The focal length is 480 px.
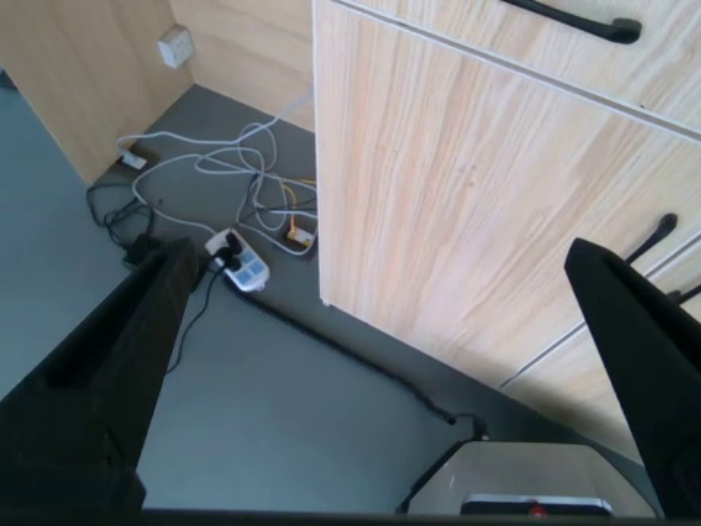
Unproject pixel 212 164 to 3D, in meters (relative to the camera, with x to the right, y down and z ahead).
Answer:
(-0.345, -0.248, 1.217)

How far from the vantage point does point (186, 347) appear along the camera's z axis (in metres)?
1.023

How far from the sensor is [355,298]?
3.106ft

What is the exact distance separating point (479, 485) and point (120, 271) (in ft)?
2.838

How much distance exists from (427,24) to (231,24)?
0.809 meters

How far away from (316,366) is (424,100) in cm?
65.9

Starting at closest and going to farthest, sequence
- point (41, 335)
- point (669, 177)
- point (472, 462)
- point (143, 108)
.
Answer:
point (669, 177), point (472, 462), point (41, 335), point (143, 108)

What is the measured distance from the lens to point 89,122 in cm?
110.5

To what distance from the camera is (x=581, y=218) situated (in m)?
0.529

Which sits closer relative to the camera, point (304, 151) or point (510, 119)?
point (510, 119)

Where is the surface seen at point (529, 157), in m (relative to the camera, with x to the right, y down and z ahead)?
(0.184, -0.109, 0.498)

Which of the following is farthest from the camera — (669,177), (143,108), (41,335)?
(143,108)

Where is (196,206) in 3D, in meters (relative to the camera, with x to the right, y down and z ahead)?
(-0.369, -0.136, 1.166)

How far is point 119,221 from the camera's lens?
3.745ft

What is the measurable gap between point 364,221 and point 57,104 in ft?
2.483

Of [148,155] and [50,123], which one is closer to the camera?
[50,123]

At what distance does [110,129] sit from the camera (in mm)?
1158

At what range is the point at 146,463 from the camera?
0.919 meters

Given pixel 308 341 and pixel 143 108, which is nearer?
pixel 308 341

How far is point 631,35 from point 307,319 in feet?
2.688

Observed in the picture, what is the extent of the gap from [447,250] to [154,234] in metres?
0.751

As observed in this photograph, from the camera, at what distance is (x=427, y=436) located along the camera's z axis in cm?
96.9

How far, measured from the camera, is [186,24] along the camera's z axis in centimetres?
116.5
